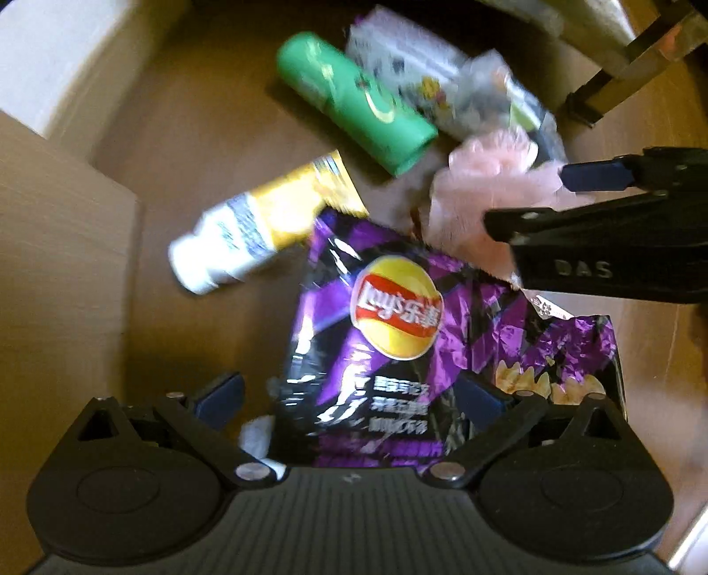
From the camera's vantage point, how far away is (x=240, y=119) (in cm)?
22.0

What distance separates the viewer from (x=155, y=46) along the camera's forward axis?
8.51 inches

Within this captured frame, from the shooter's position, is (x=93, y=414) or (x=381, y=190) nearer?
(x=93, y=414)

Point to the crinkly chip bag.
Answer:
(390, 336)

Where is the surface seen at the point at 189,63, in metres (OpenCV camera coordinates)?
(-0.145, -0.211, 0.219)

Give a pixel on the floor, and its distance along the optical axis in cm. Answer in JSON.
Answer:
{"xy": [212, 146], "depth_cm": 21.9}

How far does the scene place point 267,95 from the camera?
0.224 m

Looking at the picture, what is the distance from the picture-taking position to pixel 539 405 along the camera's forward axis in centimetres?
8.1

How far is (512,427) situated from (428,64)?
0.770ft

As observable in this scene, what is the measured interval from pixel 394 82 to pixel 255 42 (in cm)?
14.0

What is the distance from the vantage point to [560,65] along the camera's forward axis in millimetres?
258

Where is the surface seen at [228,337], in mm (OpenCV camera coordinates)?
(-88, 30, 228)

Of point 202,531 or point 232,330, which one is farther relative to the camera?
point 232,330

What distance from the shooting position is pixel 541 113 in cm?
18.2

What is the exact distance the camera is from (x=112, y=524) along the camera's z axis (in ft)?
0.115

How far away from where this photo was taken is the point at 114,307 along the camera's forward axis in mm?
216

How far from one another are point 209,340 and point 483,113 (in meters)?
0.257

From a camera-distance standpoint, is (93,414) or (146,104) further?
(146,104)

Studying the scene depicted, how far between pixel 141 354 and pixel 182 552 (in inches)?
9.23
